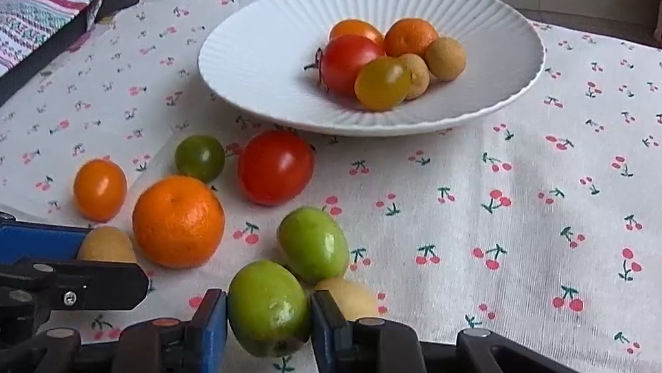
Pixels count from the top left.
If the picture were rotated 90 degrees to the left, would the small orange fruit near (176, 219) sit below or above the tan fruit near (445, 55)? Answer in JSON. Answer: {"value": "below"}
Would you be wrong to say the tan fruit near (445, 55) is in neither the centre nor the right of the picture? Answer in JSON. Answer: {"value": "yes"}
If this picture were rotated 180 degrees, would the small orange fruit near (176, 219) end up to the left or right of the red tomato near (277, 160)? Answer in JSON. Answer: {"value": "right"}
